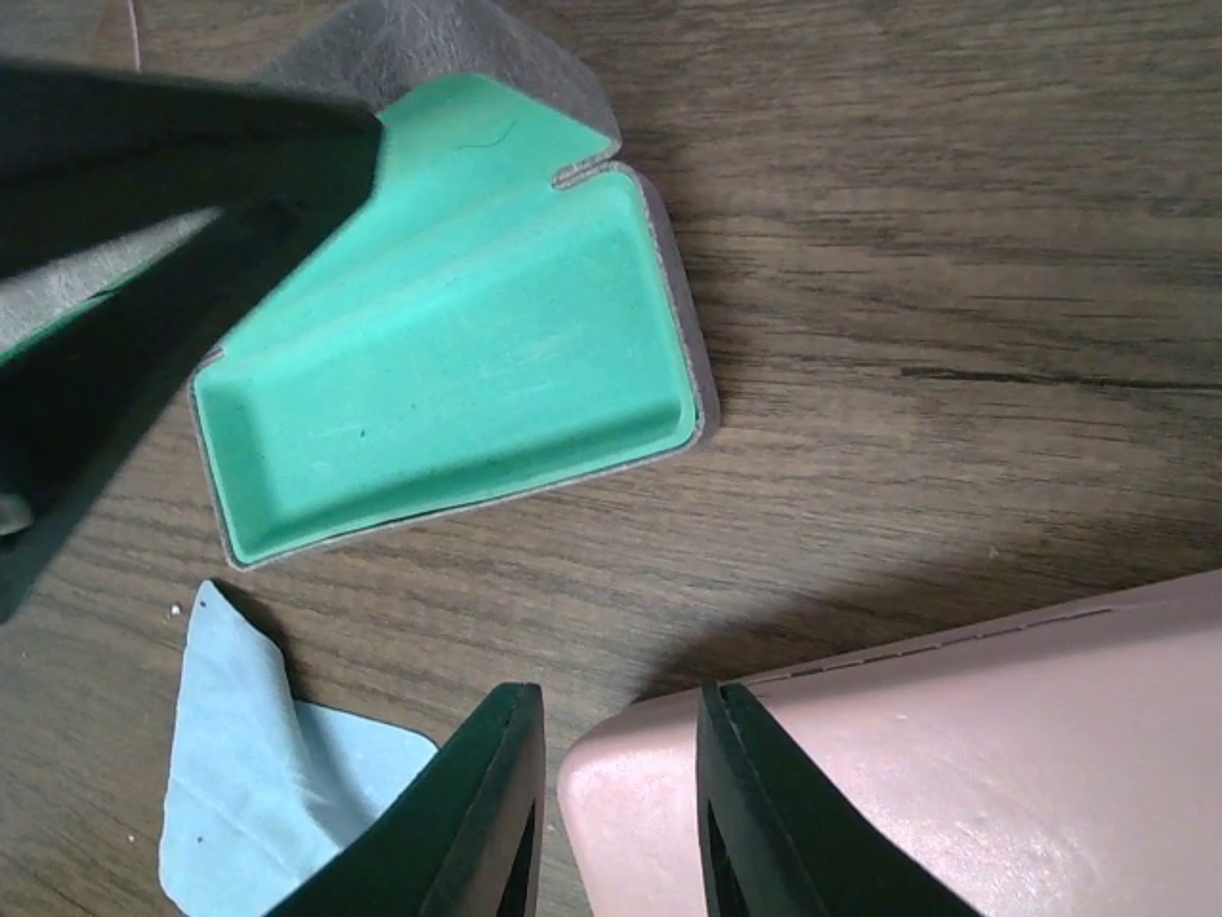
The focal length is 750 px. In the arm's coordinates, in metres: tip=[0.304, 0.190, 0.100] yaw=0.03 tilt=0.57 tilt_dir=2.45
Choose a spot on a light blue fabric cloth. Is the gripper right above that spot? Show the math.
Light blue fabric cloth: at (277, 778)
Spot straight below the gripper: (781, 581)
Error right in the picture ≈ -0.172 m
Error up in the picture ≈ -0.088 m
Picture right, in the arm's axes = (cos(yaw), sin(yaw)) = (cos(0.03), sin(0.03)) = (1.000, 0.030)
Picture up, in the arm's axes = (-sin(yaw), cos(yaw)) = (-0.030, 1.000)
Move = error right * picture right + error up * picture up = -0.172 * (1.000, 0.030) + (-0.088) * (-0.030, 1.000) = (-0.169, -0.093) m
Target = tip + move = (0.304, 0.190) + (-0.169, -0.093) = (0.135, 0.097) m
Length of the move = sqrt((-0.169)^2 + (-0.093)^2) = 0.193 m
Lined up (within 0.02 m)? 0.193 >= 0.02, so no
